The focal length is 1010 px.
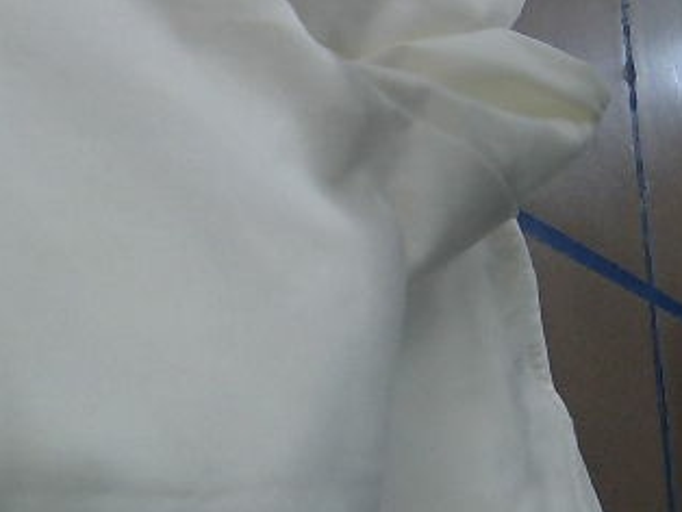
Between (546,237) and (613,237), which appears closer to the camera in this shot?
(546,237)

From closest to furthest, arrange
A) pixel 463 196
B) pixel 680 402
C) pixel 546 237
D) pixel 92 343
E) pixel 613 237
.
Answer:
pixel 92 343, pixel 463 196, pixel 546 237, pixel 613 237, pixel 680 402

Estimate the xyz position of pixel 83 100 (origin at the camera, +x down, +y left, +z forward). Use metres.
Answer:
(-0.030, 0.049, 0.189)

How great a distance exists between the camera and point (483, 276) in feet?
1.158

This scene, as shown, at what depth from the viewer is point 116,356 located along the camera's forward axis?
17.8 centimetres

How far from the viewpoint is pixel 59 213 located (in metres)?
0.180

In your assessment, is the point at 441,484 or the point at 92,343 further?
the point at 441,484

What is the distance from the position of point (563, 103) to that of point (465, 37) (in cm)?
3.5

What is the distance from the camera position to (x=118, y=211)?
19.0cm

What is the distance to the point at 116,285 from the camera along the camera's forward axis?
0.605 feet

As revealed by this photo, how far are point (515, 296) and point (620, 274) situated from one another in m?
0.182

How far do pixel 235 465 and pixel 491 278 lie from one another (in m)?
0.185

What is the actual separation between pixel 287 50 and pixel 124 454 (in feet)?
0.336

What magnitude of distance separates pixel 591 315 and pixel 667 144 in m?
0.211

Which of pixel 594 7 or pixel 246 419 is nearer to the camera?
pixel 246 419

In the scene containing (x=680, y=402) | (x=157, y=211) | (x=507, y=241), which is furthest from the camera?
(x=680, y=402)

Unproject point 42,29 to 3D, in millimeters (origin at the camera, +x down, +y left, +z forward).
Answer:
(-43, 57, 186)

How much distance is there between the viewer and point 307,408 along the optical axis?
206mm

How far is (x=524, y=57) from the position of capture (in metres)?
0.316

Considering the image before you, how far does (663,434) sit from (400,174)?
34.7 cm

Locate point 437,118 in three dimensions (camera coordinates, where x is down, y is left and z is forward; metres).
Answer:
(-0.037, -0.026, 0.274)

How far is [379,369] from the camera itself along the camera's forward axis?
228 mm

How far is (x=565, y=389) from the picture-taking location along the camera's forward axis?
44.7cm
